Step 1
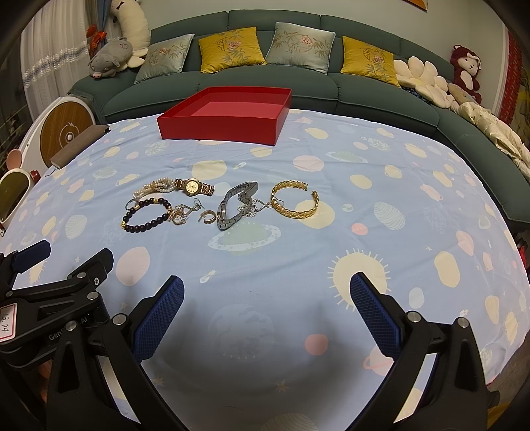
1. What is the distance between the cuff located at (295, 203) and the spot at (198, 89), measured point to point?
96 cm
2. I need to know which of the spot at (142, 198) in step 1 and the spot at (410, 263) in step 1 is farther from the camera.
the spot at (142, 198) in step 1
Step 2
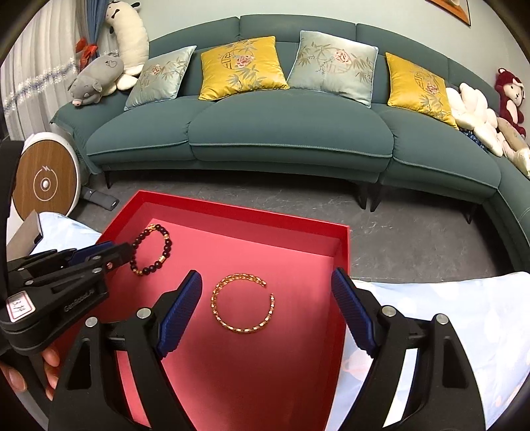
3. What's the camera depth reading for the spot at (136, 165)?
78 cm
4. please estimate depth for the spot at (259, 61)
78 cm
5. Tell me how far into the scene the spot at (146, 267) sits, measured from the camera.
19 cm
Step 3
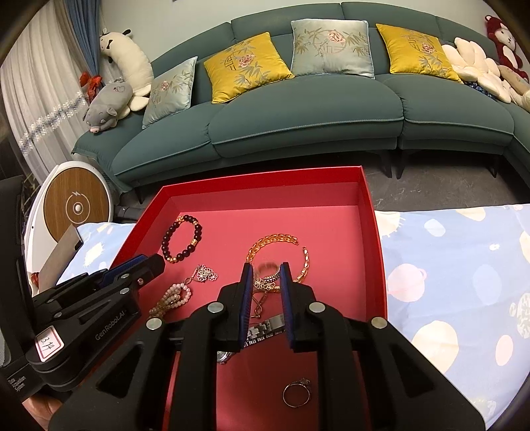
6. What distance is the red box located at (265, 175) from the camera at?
20 cm
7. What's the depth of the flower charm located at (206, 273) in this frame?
19 cm
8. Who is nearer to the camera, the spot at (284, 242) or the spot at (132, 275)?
the spot at (132, 275)
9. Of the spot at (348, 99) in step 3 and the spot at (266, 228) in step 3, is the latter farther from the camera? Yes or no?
no
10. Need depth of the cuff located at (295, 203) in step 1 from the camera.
24 cm
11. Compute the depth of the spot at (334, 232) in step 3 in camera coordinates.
19 cm
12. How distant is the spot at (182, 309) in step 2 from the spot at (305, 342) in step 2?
11 cm
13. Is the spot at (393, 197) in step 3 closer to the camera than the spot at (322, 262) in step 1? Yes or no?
no
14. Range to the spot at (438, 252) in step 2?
61 cm
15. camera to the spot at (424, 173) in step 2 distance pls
54 cm
